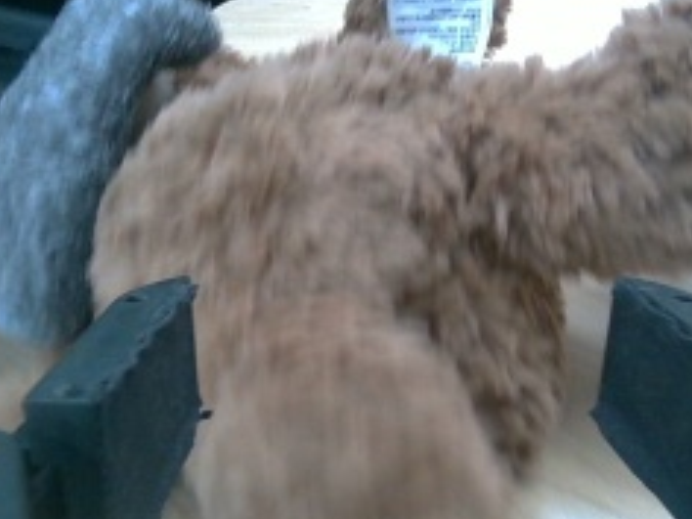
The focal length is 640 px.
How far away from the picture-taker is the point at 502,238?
0.162 m

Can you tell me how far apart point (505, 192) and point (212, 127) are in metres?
0.080

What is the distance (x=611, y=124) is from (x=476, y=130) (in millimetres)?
33

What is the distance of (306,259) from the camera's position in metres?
0.148

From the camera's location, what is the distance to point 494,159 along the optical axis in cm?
16.4

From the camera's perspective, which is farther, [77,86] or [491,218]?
[77,86]

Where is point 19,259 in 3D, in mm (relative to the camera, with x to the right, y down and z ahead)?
(-116, 0, 225)

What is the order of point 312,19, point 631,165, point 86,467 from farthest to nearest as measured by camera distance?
1. point 312,19
2. point 631,165
3. point 86,467

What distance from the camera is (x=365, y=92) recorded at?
0.582ft

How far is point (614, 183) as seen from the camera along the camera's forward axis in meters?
0.157

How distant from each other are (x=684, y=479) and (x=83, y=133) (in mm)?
207

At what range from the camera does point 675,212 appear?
157mm

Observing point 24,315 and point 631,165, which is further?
point 24,315

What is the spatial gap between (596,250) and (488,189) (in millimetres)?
32

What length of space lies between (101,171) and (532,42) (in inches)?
11.59

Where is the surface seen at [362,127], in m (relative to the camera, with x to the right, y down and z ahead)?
(0.004, -0.035, 0.169)

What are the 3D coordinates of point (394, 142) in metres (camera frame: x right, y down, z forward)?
(0.012, -0.030, 0.165)

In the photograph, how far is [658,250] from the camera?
16.1 cm

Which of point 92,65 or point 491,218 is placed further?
point 92,65

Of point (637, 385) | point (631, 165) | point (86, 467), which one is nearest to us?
point (86, 467)

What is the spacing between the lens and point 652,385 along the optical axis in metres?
0.084

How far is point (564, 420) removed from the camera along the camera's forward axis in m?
0.196

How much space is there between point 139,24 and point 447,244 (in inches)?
5.54
